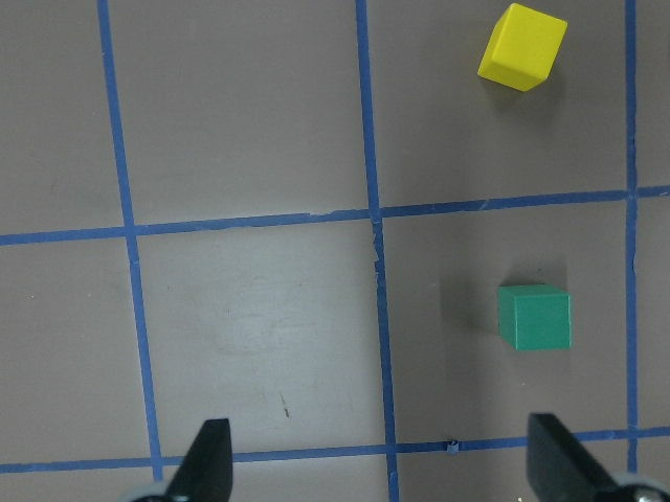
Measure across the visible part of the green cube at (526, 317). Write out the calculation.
Actual size ≈ 6.4 cm
Opposite edges: (498, 317), (570, 317)
Apparent size = 570 - 498 = 72 px
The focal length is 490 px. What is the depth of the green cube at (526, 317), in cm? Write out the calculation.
Depth = focal length · actual size / apparent size = 490 · 6.4 / 72 = 43.6 cm
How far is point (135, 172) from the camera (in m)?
0.467
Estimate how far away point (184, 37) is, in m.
0.445
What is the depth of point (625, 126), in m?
0.446
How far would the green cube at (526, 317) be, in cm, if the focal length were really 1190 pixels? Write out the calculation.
Depth = focal length · actual size / apparent size = 1190 · 6.4 / 72 = 105.8 cm
